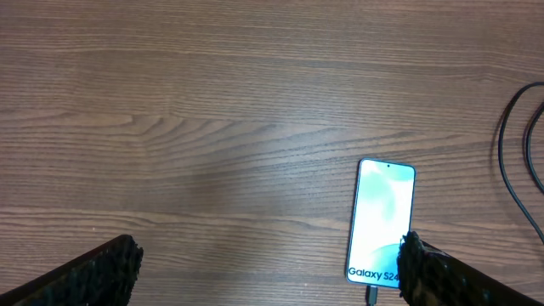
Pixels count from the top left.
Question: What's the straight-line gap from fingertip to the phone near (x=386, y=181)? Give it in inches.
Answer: About 12 inches.

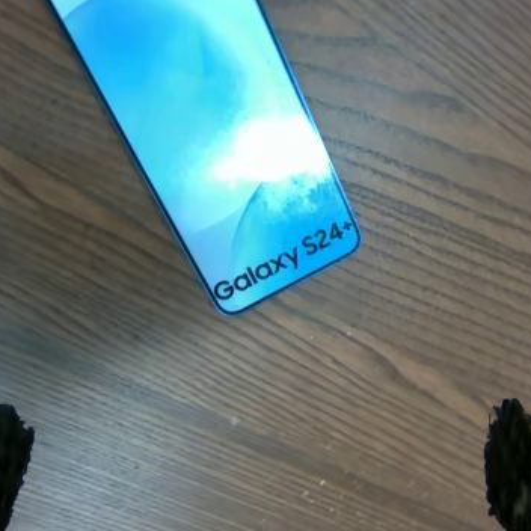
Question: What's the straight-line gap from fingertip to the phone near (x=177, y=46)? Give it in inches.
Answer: About 6 inches.

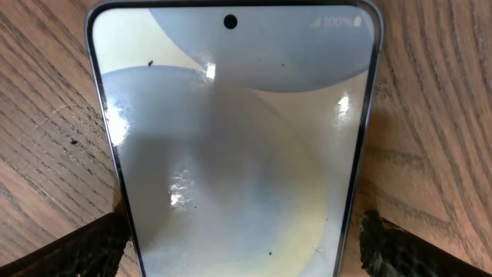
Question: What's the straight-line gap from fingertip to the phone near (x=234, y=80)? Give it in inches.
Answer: About 2 inches.

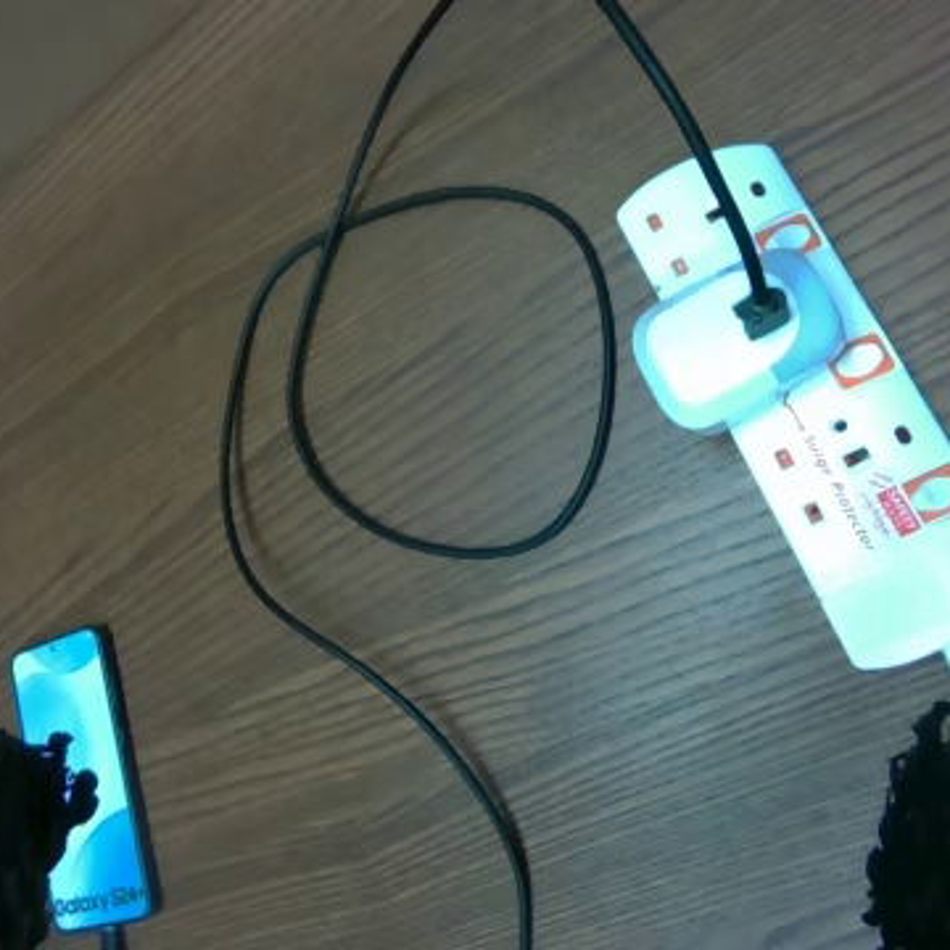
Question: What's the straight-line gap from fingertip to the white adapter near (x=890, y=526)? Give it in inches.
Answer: About 10 inches.

